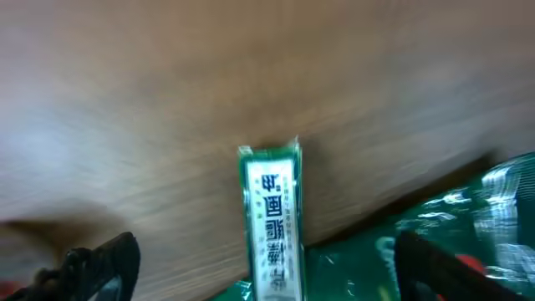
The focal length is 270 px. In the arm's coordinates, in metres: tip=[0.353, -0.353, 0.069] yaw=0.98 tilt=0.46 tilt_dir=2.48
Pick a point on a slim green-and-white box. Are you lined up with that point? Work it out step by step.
Slim green-and-white box: at (269, 208)
Going straight down, the gripper lands at: (263, 219)
Error right in the picture ≈ 0.003 m
Error up in the picture ≈ 0.006 m
Picture right, in the arm's axes = (cos(yaw), sin(yaw)) = (cos(0.98), sin(0.98)) = (0.557, 0.830)
Picture up, in the arm's axes = (-sin(yaw), cos(yaw)) = (-0.830, 0.557)
Move = error right × picture right + error up × picture up = 0.003 × (0.557, 0.830) + 0.006 × (-0.830, 0.557) = (-0.003, 0.006) m
Target = tip + move = (0.353, -0.353) + (-0.003, 0.006) = (0.350, -0.347) m
Length of the move = √((-0.003)² + 0.006²) = 0.007 m
Lined up (within 0.02 m)? 0.007 < 0.02, so yes
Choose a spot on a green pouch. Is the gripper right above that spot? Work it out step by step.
Green pouch: at (468, 226)
Going straight down, the gripper lands at: (263, 219)
Error right in the picture ≈ 0.130 m
Error up in the picture ≈ -0.012 m
Picture right, in the arm's axes = (cos(yaw), sin(yaw)) = (cos(0.98), sin(0.98)) = (0.557, 0.830)
Picture up, in the arm's axes = (-sin(yaw), cos(yaw)) = (-0.830, 0.557)
Move = error right × picture right + error up × picture up = 0.130 × (0.557, 0.830) + (-0.012) × (-0.830, 0.557) = (0.082, 0.101) m
Target = tip + move = (0.353, -0.353) + (0.082, 0.101) = (0.435, -0.252) m
Length of the move = √(0.082² + 0.101²) = 0.130 m
Lined up (within 0.02 m)? 0.130 ≥ 0.02, so no
